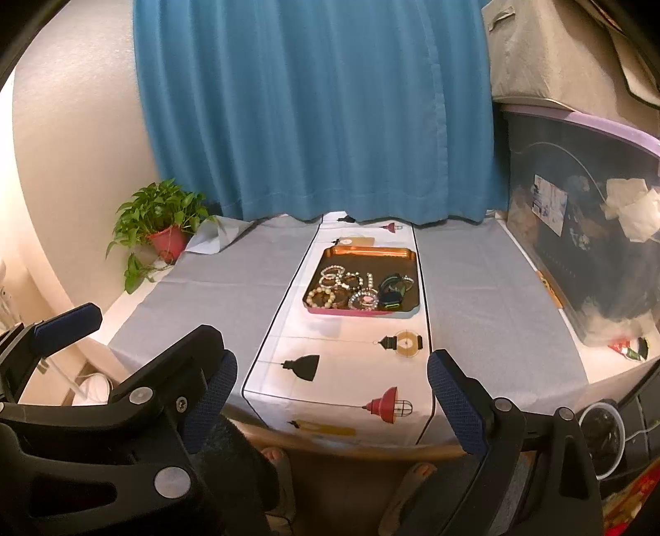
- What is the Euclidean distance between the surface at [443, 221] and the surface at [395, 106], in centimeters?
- The direct distance between the surface at [443, 221] and the surface at [395, 106] works out to 42.4 cm.
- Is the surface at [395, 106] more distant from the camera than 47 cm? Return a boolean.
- True
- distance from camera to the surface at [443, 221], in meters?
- The surface at [443, 221] has a depth from the camera of 0.821 m.
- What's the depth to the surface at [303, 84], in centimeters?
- The estimated depth of the surface at [303, 84] from the camera is 64.8 cm.
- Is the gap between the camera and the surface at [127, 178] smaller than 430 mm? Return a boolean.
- False
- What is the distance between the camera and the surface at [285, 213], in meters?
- The range from the camera to the surface at [285, 213] is 0.956 m.
